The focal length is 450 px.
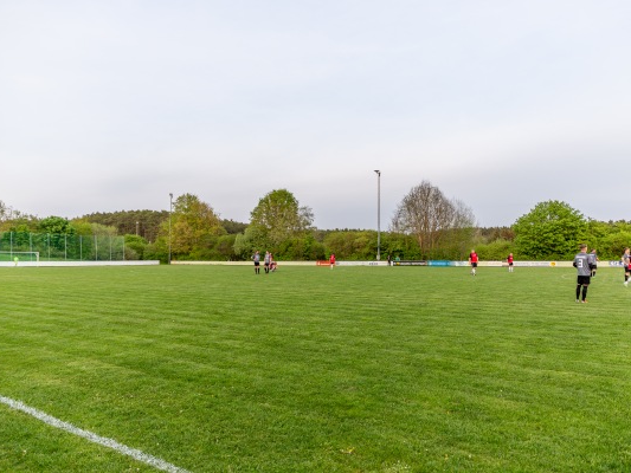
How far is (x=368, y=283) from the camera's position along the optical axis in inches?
951

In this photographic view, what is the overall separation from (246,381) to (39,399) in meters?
2.43

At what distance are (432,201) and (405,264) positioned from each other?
39.3 ft

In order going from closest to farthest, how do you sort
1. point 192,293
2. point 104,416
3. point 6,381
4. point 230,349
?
point 104,416 → point 6,381 → point 230,349 → point 192,293

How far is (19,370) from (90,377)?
4.17ft

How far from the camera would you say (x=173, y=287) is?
21.0 metres

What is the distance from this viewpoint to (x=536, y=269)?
46.9 metres

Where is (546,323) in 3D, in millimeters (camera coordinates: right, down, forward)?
(5443, 2052, 10626)

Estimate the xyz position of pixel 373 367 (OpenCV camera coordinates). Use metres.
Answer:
(0.86, 1.94, 6.73)

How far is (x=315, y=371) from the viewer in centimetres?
648

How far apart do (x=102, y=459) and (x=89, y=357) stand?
157 inches

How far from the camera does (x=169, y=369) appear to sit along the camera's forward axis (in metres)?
6.69

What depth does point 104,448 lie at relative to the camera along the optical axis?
412 cm

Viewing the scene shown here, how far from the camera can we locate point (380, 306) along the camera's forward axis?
543 inches

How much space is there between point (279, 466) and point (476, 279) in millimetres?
26503

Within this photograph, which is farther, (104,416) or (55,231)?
(55,231)

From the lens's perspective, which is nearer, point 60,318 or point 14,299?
point 60,318

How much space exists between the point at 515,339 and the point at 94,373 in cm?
728

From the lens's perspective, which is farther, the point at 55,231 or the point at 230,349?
the point at 55,231

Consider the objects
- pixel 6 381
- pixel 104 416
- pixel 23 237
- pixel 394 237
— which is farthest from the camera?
pixel 394 237

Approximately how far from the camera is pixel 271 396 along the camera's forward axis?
5.42m

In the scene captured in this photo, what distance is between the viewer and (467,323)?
1060cm

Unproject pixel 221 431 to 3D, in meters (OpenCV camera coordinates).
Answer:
(-0.91, 1.89, 4.43)
